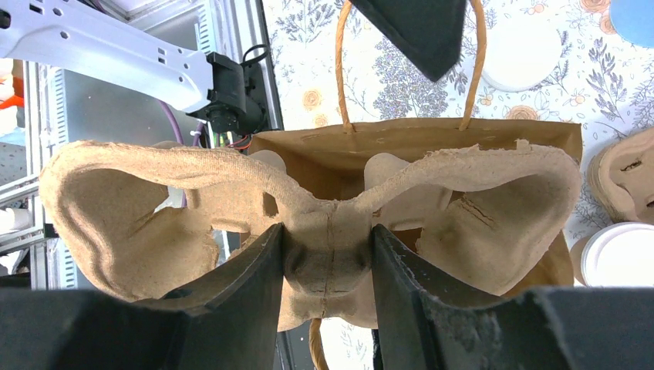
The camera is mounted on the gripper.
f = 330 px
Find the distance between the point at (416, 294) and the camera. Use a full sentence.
Along the camera's viewing axis, the point at (416, 294) is 0.072 m out.
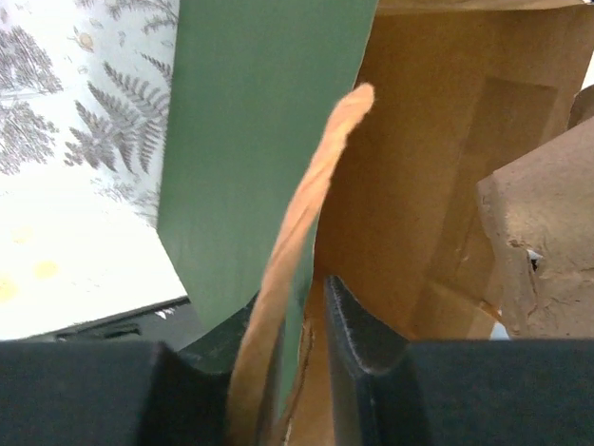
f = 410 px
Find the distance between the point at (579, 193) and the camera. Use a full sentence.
Along the camera's viewing axis, the point at (579, 193) is 0.092 m out.
